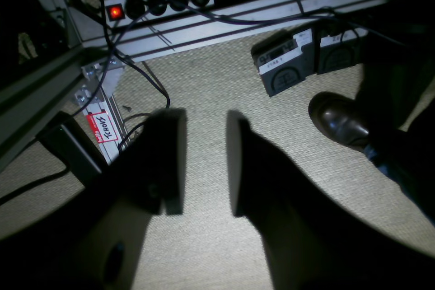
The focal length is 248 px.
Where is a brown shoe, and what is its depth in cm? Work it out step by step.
Pixel: (338, 120)
Opposite edges: (308, 105), (370, 131)
Size in pixels = √((370 - 308)² + (131 - 105)²) = 67 px
True size ≈ 16.6 cm
Distance = focal length × true size / size in pixels = 248 × 16.6 / 67 = 61.4 cm
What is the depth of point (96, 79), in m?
0.509
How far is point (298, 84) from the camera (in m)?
0.646
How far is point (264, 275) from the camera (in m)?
1.065
